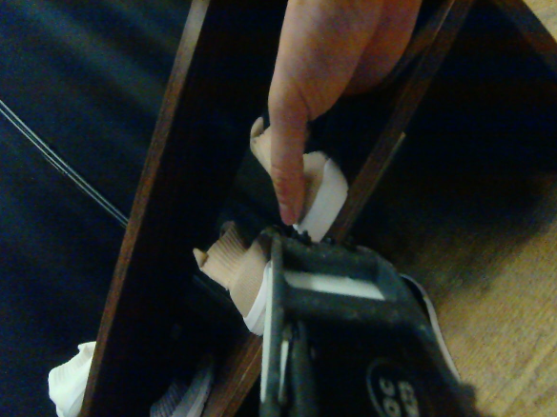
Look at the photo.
Give me the depth of pixel (170,385). Answer in millimeters. About 299 millimeters
In terms of distance from the camera, by what margin does pixel (414,171) exceed pixel (496,151), in millimeters? About 101 millimeters
hey which is further back, pixel (490,159) or pixel (202,367) Pixel (202,367)
how far away is pixel (490,159) from pixel (414,171)
Answer in millimeters. About 101 millimeters
